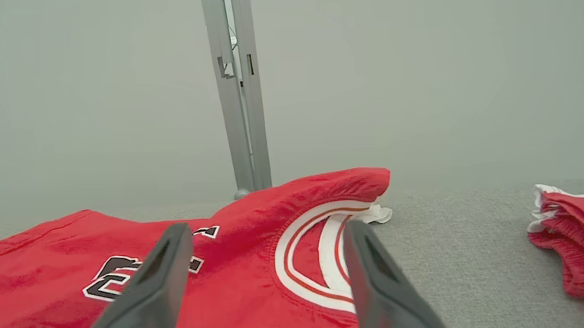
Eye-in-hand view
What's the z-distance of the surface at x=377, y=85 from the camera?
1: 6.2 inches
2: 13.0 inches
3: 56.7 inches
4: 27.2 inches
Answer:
4: 27.2 inches
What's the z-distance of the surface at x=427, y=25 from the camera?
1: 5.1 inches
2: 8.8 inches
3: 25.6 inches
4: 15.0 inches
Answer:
3: 25.6 inches
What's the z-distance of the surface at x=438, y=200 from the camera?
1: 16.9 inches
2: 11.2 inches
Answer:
1: 16.9 inches
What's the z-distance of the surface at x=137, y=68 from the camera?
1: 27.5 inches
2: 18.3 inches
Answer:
1: 27.5 inches
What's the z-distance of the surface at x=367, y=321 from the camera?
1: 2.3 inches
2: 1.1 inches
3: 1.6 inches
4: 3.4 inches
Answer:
4: 3.4 inches
